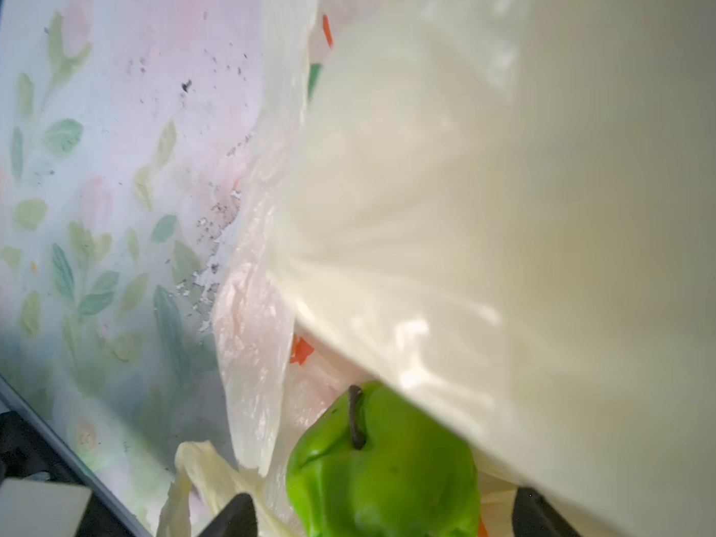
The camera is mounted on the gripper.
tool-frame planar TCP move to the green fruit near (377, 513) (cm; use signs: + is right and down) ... [+0.0, +0.9]
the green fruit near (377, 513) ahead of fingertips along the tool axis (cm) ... 0.5
